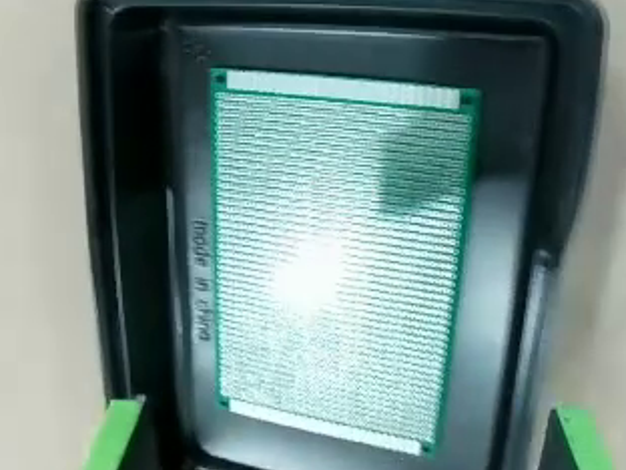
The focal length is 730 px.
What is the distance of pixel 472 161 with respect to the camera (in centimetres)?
19.2

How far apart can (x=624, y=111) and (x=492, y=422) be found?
0.337 feet

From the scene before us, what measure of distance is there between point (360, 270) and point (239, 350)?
55mm

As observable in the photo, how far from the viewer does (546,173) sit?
16.6 cm

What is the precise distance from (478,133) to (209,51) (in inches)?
3.28

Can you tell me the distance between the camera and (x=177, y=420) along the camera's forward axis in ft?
0.838

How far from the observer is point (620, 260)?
187mm

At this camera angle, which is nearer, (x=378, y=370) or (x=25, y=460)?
(x=378, y=370)

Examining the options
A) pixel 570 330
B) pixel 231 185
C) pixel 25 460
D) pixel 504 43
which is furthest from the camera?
pixel 25 460

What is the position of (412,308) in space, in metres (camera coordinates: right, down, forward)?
(0.030, 0.022, 0.214)

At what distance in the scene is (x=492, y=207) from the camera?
19.4cm

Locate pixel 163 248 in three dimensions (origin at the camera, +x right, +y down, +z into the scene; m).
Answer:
(-0.049, 0.004, 0.232)

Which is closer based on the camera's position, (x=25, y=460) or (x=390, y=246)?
(x=390, y=246)

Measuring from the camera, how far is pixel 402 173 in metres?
0.201

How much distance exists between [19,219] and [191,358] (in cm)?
8.8

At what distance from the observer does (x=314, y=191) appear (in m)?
0.213

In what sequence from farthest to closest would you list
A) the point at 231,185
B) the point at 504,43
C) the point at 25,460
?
the point at 25,460 > the point at 231,185 > the point at 504,43

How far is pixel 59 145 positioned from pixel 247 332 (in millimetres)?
94

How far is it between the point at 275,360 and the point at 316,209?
0.056 m

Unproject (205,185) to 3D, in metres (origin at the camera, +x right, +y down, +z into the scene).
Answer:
(-0.034, -0.015, 0.225)

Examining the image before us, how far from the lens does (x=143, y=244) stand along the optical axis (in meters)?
0.222

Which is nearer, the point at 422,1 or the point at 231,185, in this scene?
the point at 422,1

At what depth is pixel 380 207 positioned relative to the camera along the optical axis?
0.207m
